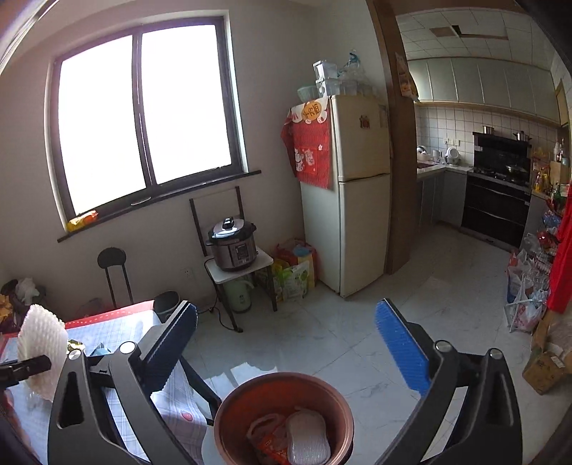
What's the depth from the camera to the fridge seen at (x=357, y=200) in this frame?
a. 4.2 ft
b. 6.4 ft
a.
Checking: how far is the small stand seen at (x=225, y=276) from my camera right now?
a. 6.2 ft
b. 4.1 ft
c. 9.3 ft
b.
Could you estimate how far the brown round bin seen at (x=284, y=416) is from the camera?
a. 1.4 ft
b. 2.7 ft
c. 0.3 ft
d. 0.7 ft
a.
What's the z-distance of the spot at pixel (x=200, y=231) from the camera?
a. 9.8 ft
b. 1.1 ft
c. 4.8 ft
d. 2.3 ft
c.
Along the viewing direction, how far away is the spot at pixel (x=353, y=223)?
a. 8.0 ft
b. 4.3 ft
b.
